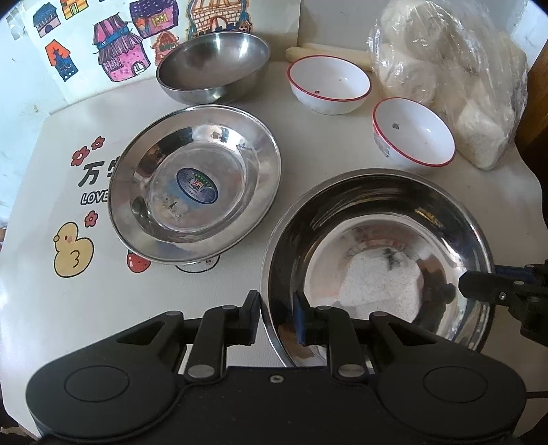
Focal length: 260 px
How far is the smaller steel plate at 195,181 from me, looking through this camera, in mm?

226

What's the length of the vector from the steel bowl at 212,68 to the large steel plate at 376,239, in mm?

256

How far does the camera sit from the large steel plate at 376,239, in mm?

180

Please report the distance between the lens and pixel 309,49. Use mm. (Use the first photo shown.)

266

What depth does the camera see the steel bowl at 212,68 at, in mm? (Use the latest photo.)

246

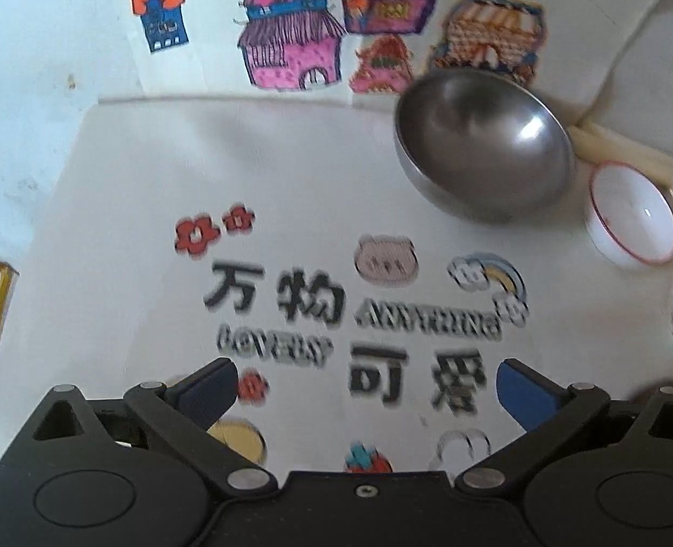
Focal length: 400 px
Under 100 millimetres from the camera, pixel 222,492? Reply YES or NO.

YES

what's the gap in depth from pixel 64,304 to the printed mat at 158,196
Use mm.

35

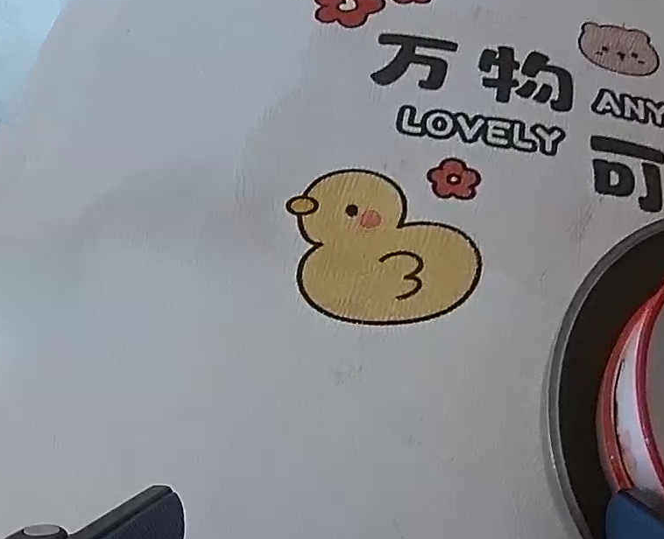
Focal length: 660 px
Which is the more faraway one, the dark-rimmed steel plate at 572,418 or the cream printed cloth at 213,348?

cream printed cloth

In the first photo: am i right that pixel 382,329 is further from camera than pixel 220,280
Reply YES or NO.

NO

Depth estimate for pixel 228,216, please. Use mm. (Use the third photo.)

244

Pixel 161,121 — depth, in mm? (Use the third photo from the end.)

222

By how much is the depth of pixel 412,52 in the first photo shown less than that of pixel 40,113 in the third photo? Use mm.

92

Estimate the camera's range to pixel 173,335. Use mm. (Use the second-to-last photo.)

230

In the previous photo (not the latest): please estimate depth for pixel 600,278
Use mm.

250

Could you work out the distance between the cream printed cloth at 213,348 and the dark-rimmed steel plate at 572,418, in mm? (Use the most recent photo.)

123

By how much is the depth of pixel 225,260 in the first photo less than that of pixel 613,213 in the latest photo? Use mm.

35

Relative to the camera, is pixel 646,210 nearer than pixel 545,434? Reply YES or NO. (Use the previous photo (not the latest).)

NO

